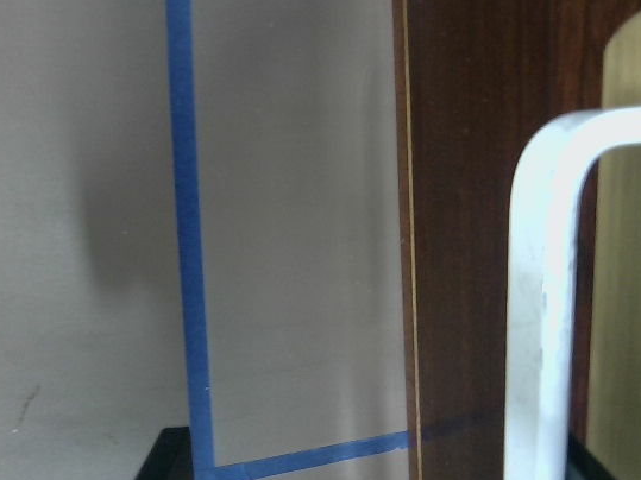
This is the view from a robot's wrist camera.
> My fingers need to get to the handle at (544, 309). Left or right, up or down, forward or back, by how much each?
Right: 0.038 m, up: 0.046 m and back: 0.034 m
